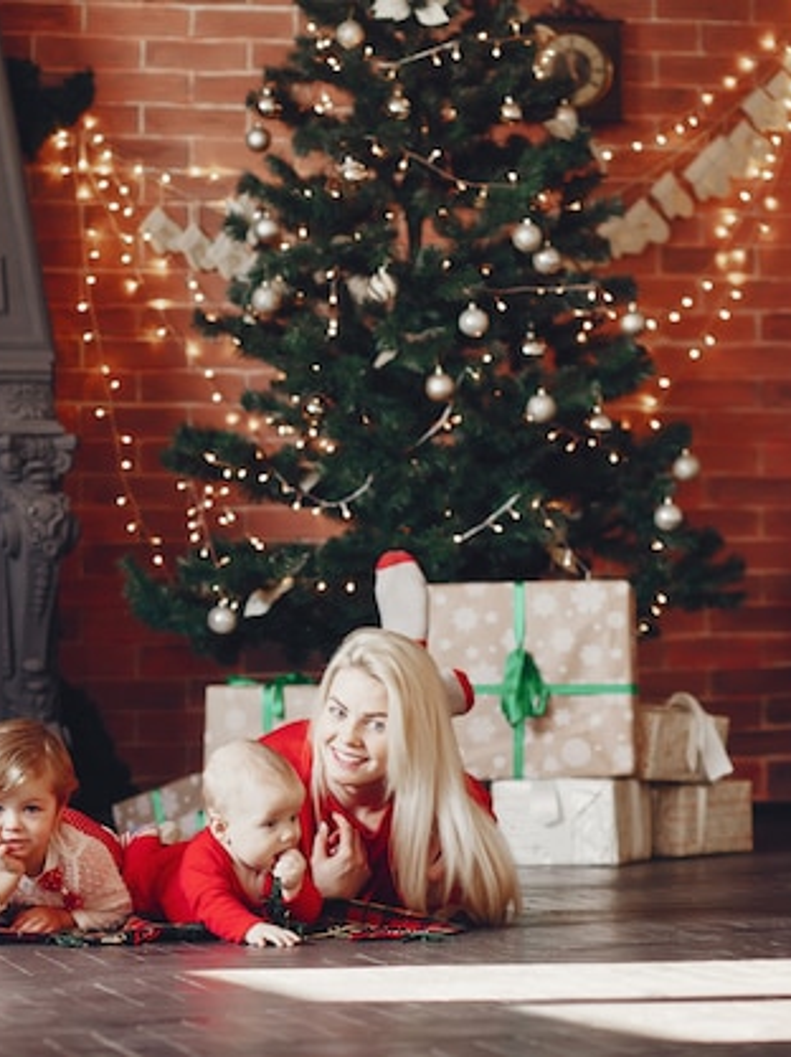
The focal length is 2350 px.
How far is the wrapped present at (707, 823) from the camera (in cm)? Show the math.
Edge pixels: (651, 818), (753, 818)
Physical size ≈ 23.7 cm
Apparent size = 753 - 651 = 102 px
Depth = focal length · physical size / apparent size = 2350 · 23.7 / 102 = 546.0 cm
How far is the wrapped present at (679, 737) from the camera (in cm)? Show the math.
Edge pixels: (637, 737), (727, 737)
Physical size ≈ 20.8 cm
Apparent size = 727 - 637 = 90 px
Depth = focal length · physical size / apparent size = 2350 · 20.8 / 90 = 543.1 cm
